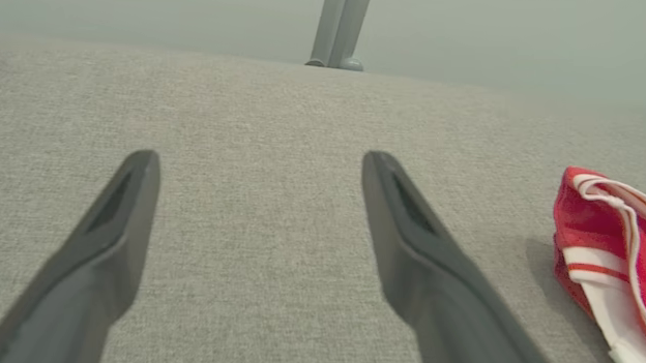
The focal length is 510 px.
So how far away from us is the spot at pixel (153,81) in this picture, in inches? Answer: Around 13.0 in
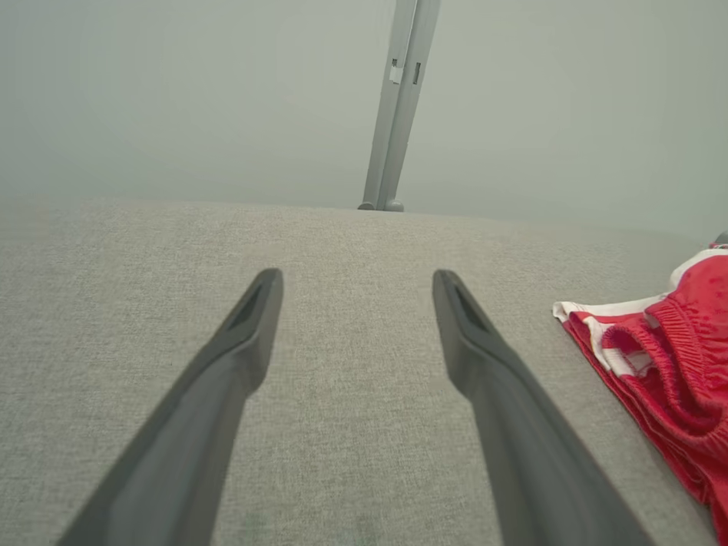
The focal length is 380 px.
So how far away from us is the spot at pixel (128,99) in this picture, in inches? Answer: Around 19.9 in
